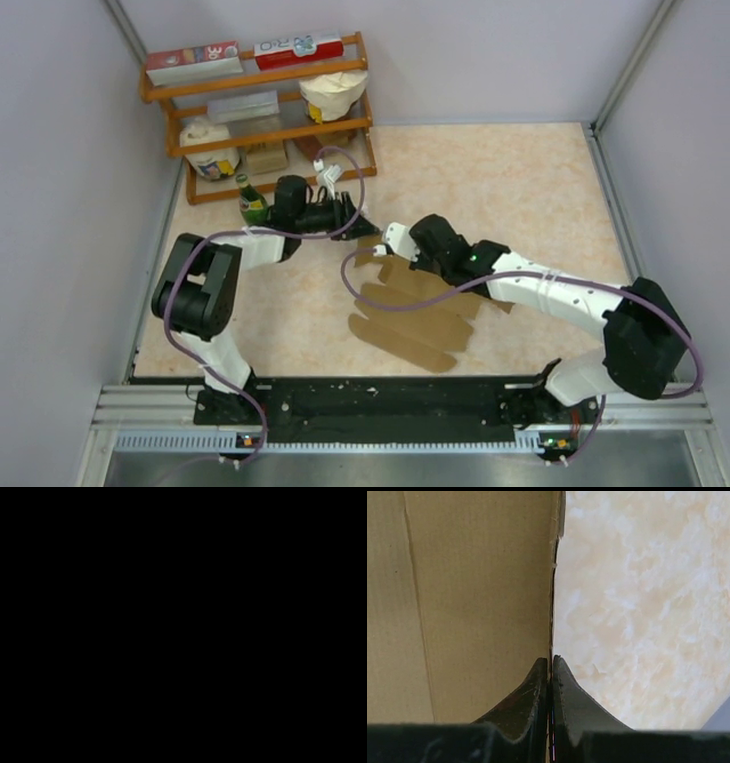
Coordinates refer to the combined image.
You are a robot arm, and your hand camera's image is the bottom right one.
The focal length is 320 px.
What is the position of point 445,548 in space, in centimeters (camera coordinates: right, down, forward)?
(-6.7, -5.1, 20.6)

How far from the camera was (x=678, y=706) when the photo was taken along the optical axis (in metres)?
0.46

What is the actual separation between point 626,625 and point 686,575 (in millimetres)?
98

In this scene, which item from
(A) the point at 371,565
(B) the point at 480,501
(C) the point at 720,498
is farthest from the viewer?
(C) the point at 720,498

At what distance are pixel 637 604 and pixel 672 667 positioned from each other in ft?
0.44

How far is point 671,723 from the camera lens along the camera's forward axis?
468 millimetres

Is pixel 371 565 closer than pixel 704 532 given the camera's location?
Yes

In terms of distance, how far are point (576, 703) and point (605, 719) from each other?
0.01 metres

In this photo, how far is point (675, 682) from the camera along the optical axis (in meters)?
0.43

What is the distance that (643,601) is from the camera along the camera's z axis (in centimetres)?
32.8

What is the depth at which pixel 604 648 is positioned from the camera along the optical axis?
32.1 centimetres

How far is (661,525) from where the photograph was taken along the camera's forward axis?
0.986ft

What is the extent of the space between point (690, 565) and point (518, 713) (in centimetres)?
33.1

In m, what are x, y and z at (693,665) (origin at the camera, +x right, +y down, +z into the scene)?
(0.204, 0.055, 0.440)

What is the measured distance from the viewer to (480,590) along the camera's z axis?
22.7 cm

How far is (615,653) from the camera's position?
334 millimetres

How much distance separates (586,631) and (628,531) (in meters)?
0.10

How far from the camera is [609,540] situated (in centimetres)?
27.3

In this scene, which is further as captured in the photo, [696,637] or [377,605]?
[696,637]

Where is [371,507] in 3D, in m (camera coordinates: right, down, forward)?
(-0.096, -0.065, 0.173)

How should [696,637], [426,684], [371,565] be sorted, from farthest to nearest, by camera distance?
[696,637] > [426,684] > [371,565]

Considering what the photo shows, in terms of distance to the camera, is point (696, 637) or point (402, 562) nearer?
point (402, 562)

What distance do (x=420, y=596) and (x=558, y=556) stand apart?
0.11 m
